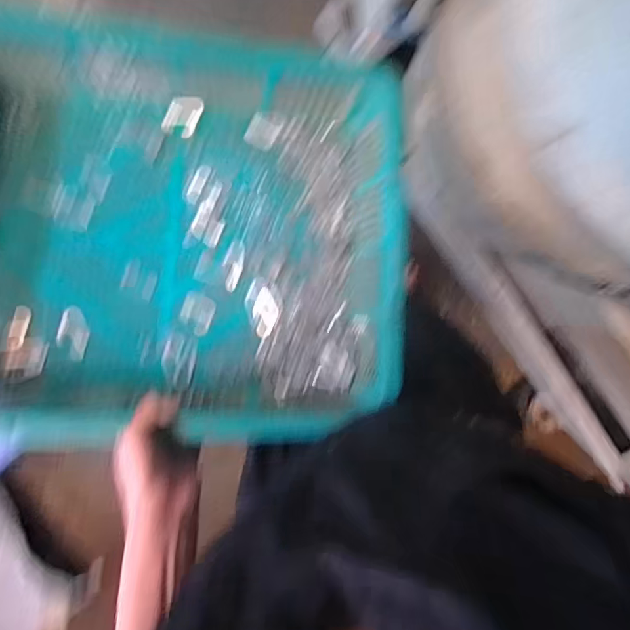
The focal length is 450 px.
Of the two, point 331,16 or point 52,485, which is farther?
point 52,485

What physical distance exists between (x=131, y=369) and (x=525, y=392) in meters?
1.102

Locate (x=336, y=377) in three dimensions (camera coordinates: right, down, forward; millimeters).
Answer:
(26, 65, 515)

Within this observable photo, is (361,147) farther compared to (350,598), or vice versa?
(361,147)

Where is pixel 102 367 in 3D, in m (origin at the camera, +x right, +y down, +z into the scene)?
(-0.232, 0.052, 0.511)

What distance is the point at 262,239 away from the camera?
21.10 inches

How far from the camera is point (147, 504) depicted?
14.61 inches

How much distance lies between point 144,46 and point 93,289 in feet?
1.178

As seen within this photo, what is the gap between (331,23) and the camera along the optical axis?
1.001m

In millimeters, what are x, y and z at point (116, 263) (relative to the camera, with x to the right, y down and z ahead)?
(-223, -63, 511)

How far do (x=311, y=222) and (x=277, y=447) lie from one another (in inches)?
10.26

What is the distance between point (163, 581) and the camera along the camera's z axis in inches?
14.31

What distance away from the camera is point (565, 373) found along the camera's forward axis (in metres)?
0.963

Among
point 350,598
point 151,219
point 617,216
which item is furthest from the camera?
point 151,219

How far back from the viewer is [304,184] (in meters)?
0.549

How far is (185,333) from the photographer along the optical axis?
52.9 centimetres

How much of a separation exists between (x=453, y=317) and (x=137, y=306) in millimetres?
948

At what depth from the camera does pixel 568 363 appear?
3.102 ft

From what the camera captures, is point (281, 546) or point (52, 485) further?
point (52, 485)

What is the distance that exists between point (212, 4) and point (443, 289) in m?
1.218

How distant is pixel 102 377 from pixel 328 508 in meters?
0.342

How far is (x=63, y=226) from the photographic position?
0.498 m

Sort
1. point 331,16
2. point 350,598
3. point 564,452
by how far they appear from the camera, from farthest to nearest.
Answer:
point 564,452
point 331,16
point 350,598
